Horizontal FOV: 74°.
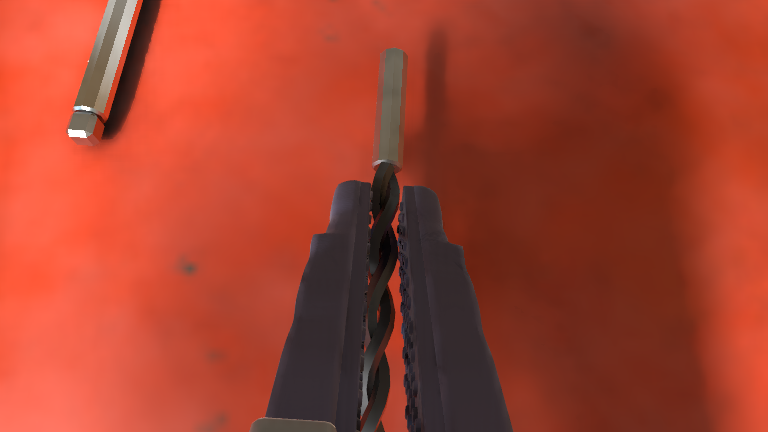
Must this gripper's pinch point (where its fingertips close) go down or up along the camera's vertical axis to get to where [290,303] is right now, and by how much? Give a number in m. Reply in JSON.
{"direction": "down", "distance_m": 0.039}

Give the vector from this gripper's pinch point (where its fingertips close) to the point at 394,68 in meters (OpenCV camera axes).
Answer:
(0.003, -0.051, 0.018)

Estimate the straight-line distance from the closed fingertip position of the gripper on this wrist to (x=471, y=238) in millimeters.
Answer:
69

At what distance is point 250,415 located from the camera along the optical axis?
0.191 m

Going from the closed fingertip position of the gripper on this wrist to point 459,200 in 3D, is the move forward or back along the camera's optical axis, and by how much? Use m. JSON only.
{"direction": "forward", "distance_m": 0.062}

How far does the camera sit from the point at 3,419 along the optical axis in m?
0.185

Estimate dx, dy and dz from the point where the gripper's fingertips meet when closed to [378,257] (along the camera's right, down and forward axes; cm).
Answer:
(-0.2, 1.6, -0.5)

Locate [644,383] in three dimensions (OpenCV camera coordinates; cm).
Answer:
(10.5, 6.8, 20.6)

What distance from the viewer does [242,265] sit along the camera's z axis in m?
0.212

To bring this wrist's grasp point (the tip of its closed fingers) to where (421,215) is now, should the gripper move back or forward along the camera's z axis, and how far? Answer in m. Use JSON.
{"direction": "back", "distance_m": 0.024}

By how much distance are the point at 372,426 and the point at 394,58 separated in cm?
12.5

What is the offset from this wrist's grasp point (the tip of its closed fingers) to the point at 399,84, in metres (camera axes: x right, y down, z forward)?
(0.005, -0.044, 0.016)

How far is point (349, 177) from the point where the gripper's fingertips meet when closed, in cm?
6.6

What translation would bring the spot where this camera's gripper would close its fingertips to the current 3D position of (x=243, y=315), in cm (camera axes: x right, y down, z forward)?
(-5.7, 4.3, 3.6)

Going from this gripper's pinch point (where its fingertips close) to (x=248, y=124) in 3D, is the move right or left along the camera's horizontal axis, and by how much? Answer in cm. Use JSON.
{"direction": "left", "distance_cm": 6.3}

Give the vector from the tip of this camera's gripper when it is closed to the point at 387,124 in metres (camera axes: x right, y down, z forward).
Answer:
(0.001, -0.029, 0.009)

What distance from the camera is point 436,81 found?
25.3cm

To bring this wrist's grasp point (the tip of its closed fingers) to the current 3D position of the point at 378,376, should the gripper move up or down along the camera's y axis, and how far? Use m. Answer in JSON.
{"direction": "down", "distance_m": 0.050}
